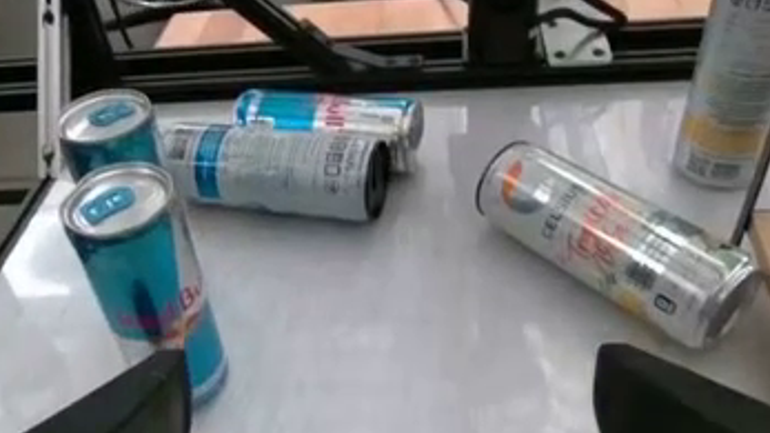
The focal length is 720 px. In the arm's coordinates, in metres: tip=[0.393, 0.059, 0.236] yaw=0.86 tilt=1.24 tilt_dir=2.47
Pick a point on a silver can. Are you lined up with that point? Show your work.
Silver can: pixel (684, 280)
Spot straight below the gripper: below the image
Gap right in the image ≈ 0.150 m
Gap up in the image ≈ 0.199 m
Image right, in the arm's axes = (cos(yaw), sin(yaw)) = (cos(0.86), sin(0.86)) = (0.652, 0.758)
Image up, in the arm's axes = (-sin(yaw), cos(yaw)) = (-0.758, 0.652)
Move = gap right × image right + gap up × image up = 0.150 × (0.652, 0.758) + 0.199 × (-0.758, 0.652) = (-0.053, 0.243) m
Goal = tip + move = (0.393, 0.059) + (-0.053, 0.243) = (0.340, 0.302) m
Length of the move = √((-0.053)² + 0.243²) = 0.249 m
Lined up (within 0.02 m)? 0.249 ≥ 0.02, so no
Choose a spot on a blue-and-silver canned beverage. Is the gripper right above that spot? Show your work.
Blue-and-silver canned beverage: pixel (120, 212)
Spot straight below the gripper: below the image
Gap right in the image ≈ -0.111 m
Gap up in the image ≈ 0.188 m
Image right, in the arm's axes = (cos(yaw), sin(yaw)) = (cos(0.86), sin(0.86)) = (0.652, 0.758)
Image up, in the arm's axes = (-sin(yaw), cos(yaw)) = (-0.758, 0.652)
Move = gap right × image right + gap up × image up = -0.111 × (0.652, 0.758) + 0.188 × (-0.758, 0.652) = (-0.215, 0.038) m
Goal = tip + move = (0.393, 0.059) + (-0.215, 0.038) = (0.178, 0.097) m
Length of the move = √((-0.215)² + 0.038²) = 0.218 m
Lined up (within 0.02 m)? 0.218 ≥ 0.02, so no
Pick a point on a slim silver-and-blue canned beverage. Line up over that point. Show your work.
Slim silver-and-blue canned beverage: pixel (387, 116)
Spot straight below the gripper: below the image
Gap right in the image ≈ 0.014 m
Gap up in the image ≈ 0.370 m
Image right, in the arm's axes = (cos(yaw), sin(yaw)) = (cos(0.86), sin(0.86)) = (0.652, 0.758)
Image up, in the arm's axes = (-sin(yaw), cos(yaw)) = (-0.758, 0.652)
Move = gap right × image right + gap up × image up = 0.014 × (0.652, 0.758) + 0.370 × (-0.758, 0.652) = (-0.271, 0.252) m
Goal = tip + move = (0.393, 0.059) + (-0.271, 0.252) = (0.122, 0.311) m
Length of the move = √((-0.271)² + 0.252²) = 0.370 m
Lined up before the move (within 0.02 m)? 0.370 ≥ 0.02, so no
